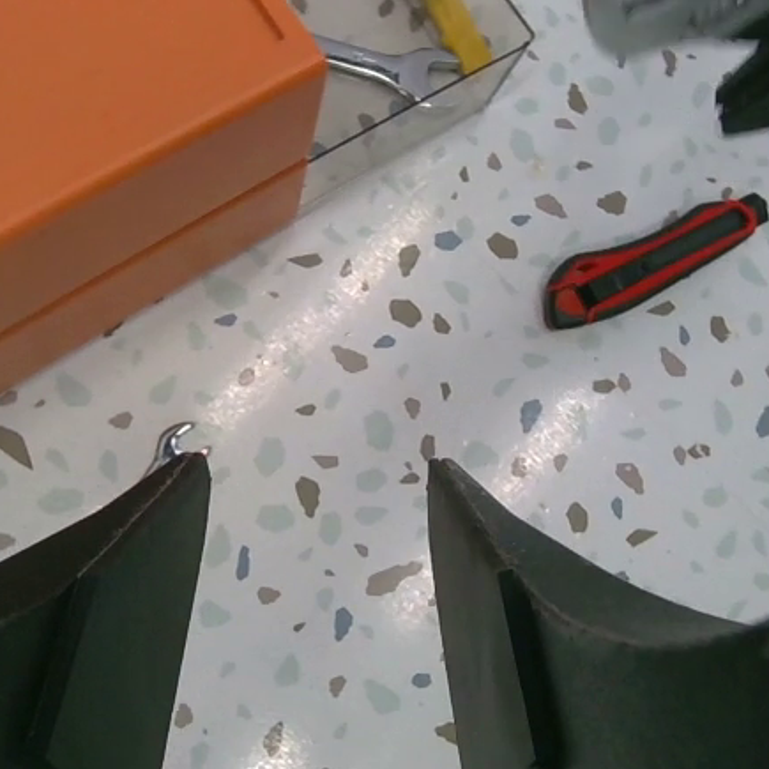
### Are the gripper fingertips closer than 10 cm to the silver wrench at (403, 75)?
no

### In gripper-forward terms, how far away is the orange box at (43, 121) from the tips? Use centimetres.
12.1

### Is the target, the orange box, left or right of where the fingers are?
left

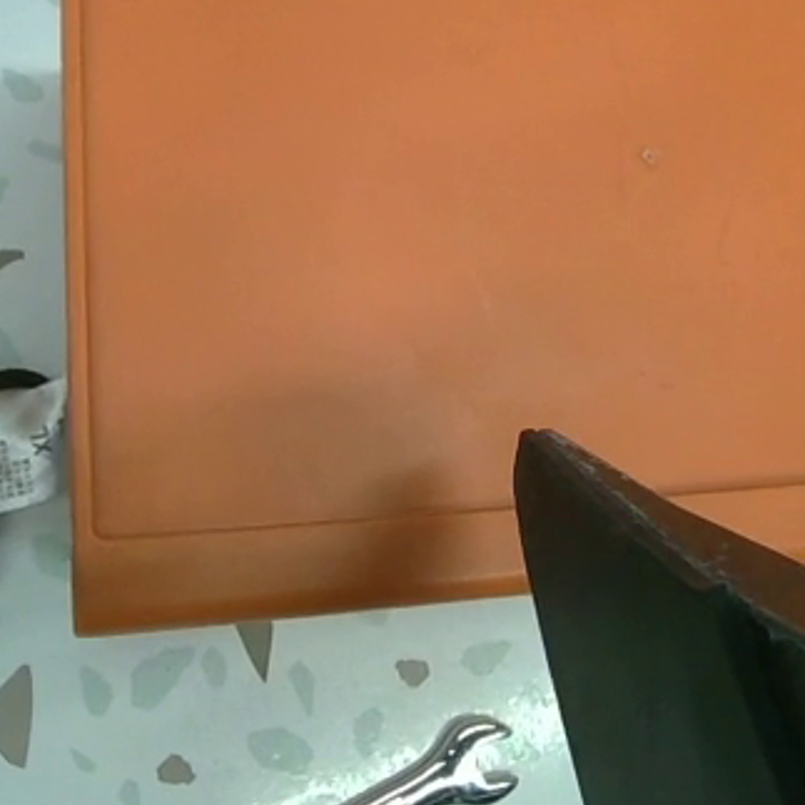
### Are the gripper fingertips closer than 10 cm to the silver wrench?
no

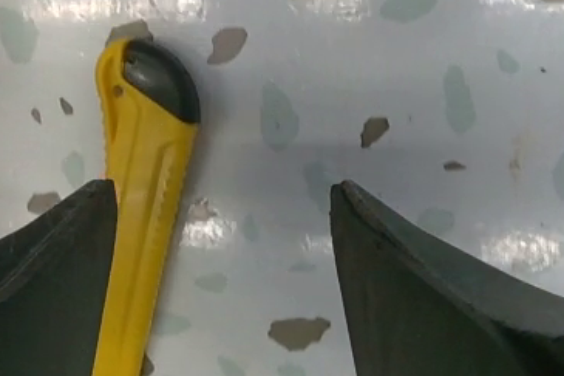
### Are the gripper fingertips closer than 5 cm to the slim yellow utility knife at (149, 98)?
yes

